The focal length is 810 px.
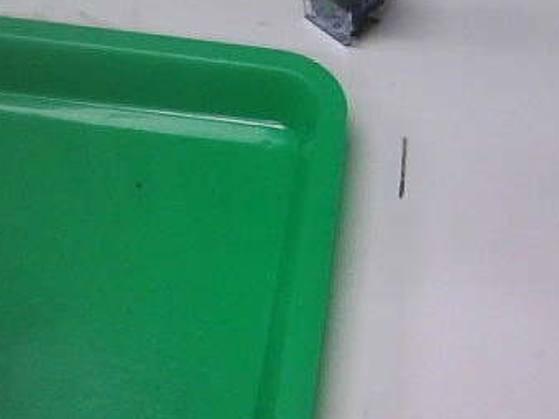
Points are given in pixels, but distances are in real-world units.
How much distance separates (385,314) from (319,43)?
169mm

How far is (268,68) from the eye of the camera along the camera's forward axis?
15.55 inches

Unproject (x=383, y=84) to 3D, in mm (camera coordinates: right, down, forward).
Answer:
(56, -66, 432)

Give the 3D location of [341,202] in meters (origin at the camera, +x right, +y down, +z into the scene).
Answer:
(0.030, -0.003, 0.388)

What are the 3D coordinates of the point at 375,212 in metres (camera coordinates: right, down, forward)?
(0.046, 0.001, 0.385)

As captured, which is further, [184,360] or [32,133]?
[32,133]

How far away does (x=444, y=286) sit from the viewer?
362 millimetres

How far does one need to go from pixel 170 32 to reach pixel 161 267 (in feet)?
0.488

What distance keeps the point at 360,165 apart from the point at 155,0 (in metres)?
0.156

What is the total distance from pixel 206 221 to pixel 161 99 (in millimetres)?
72

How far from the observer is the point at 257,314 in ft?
1.160

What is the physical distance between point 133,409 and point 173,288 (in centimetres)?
5.7

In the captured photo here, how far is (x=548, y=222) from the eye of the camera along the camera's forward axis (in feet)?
1.254

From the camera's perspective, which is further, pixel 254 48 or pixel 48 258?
pixel 254 48

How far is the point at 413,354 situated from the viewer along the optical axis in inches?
13.49

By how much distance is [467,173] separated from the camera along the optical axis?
1.309ft

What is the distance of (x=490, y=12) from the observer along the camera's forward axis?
0.464m

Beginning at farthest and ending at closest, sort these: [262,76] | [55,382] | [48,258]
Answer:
[262,76], [48,258], [55,382]

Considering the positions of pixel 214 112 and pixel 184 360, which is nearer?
pixel 184 360

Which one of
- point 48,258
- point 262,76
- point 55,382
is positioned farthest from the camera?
point 262,76

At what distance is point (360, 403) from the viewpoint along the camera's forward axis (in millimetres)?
330

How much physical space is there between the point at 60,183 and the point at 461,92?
0.682 feet

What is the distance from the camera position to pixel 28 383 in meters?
0.337
